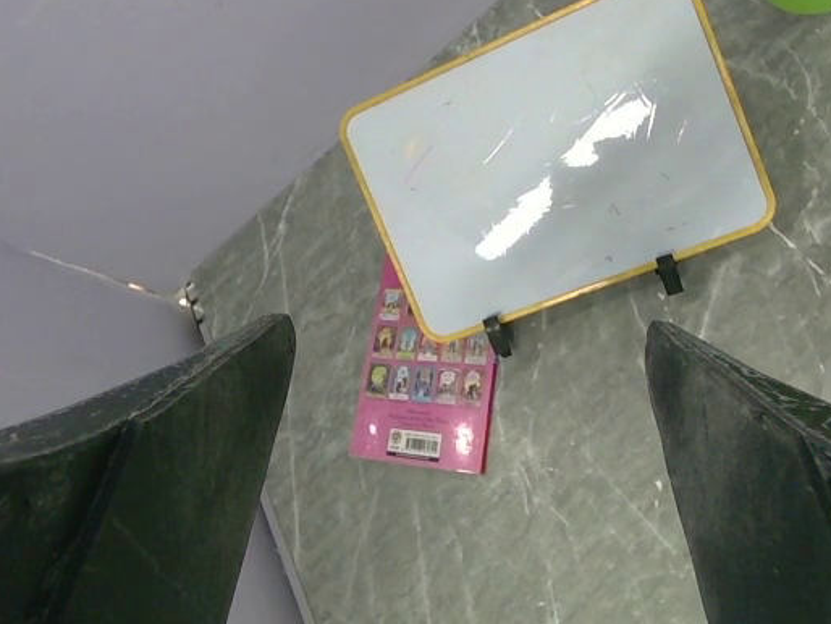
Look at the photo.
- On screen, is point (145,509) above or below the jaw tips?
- In the image, point (145,509) is below the jaw tips.
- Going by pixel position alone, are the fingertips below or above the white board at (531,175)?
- The fingertips appear below the white board at (531,175) in the camera image.
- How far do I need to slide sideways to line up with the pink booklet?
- Something like 4.5 centimetres left.
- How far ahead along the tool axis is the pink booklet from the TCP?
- Around 18.8 centimetres to go.
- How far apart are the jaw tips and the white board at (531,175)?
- My estimate: 36.6 centimetres.
